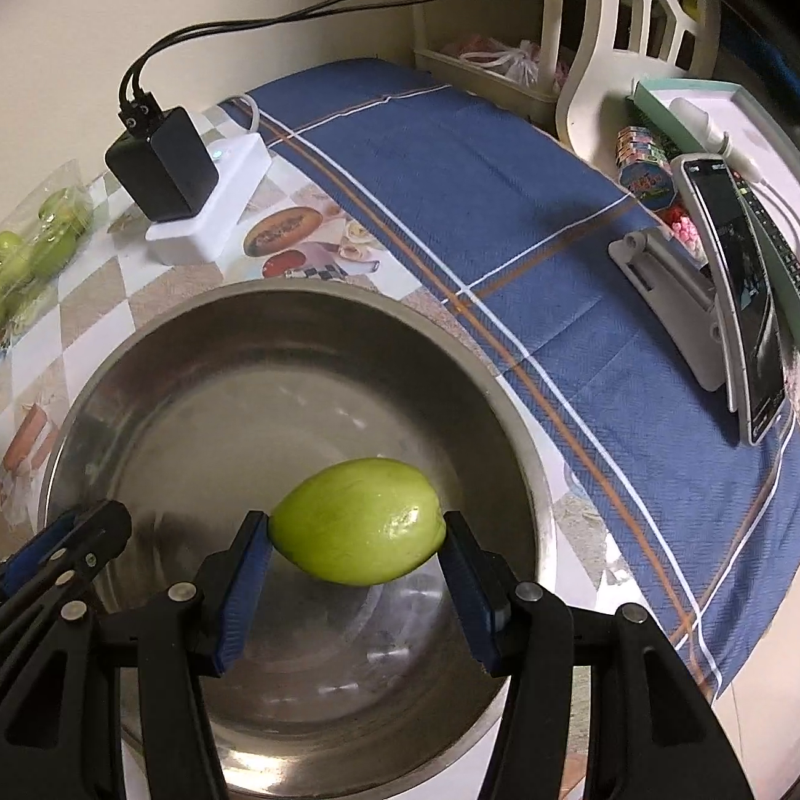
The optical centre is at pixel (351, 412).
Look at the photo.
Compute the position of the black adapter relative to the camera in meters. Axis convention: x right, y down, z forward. (-0.098, -0.136, 0.141)
